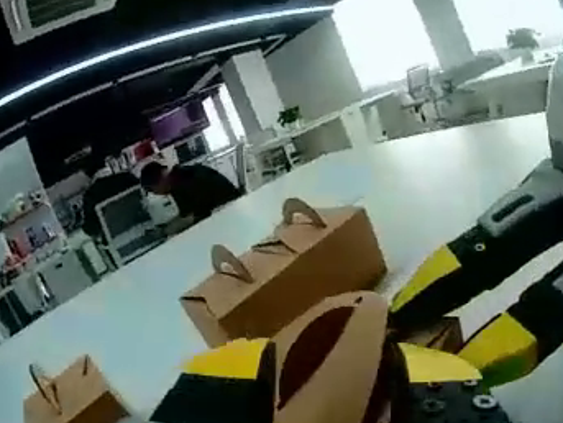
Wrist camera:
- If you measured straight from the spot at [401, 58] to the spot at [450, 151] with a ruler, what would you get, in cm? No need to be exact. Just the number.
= 434
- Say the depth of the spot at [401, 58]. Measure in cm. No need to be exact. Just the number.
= 432
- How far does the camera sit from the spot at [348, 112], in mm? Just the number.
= 4105
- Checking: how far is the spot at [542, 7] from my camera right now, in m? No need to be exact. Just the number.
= 2.70
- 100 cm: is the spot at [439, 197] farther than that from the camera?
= No
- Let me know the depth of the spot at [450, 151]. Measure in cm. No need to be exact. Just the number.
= 71
